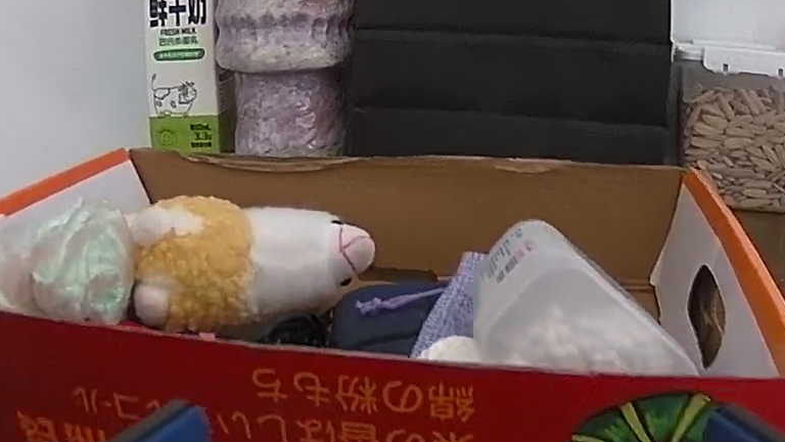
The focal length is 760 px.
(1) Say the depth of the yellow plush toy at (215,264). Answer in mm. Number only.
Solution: 296
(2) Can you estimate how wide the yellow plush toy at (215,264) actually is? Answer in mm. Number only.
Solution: 48
